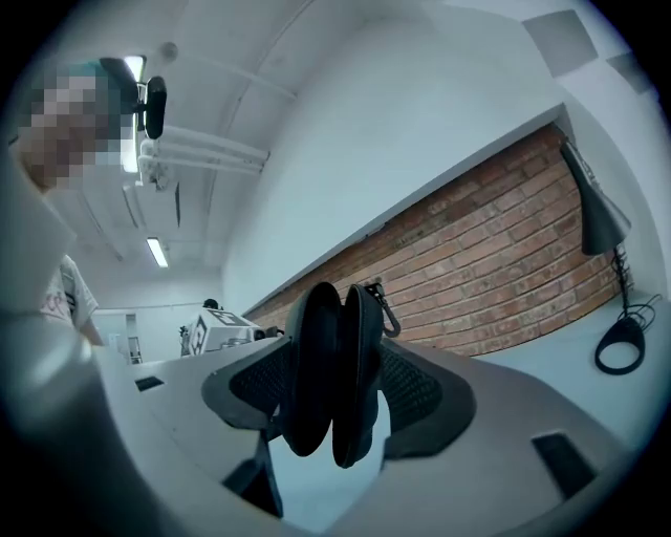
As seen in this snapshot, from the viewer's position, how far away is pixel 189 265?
304.9cm

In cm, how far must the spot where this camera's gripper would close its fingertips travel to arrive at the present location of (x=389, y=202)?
61.5

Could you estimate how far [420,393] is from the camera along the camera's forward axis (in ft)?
0.18

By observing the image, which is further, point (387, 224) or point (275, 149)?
point (275, 149)

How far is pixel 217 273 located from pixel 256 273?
2.83m

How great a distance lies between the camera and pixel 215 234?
2.77 m

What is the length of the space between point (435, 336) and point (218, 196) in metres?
3.09

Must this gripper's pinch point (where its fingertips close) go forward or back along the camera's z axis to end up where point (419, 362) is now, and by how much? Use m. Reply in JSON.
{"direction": "back", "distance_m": 0.045}

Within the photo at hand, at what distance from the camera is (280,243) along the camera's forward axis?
1.23m

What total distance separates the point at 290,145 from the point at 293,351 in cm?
162.5

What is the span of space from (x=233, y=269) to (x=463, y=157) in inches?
120.95

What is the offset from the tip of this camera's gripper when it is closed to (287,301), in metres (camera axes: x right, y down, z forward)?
(-0.431, 0.283, 1.290)

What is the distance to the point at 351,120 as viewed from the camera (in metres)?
0.71

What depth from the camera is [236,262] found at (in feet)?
7.64

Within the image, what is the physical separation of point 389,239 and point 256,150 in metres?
1.91

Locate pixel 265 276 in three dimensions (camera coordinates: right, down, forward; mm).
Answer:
(-668, 111, 1441)

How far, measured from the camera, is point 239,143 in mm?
1392

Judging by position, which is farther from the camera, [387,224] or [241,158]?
[241,158]

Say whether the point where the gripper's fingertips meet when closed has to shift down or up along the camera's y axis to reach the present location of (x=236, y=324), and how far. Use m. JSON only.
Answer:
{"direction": "down", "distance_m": 0.030}

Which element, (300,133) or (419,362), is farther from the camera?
(300,133)

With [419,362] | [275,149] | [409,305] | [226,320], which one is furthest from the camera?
[275,149]

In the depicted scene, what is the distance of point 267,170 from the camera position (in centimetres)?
153.2

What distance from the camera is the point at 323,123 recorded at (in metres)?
0.89

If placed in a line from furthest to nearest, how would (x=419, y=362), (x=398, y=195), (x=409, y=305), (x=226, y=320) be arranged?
(x=409, y=305) → (x=398, y=195) → (x=226, y=320) → (x=419, y=362)

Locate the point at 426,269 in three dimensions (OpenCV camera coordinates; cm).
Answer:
(37.9, 1.8, 61.4)

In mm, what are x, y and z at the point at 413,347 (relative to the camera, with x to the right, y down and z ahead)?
(42, 45, 76)

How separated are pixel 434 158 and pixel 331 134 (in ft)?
2.25
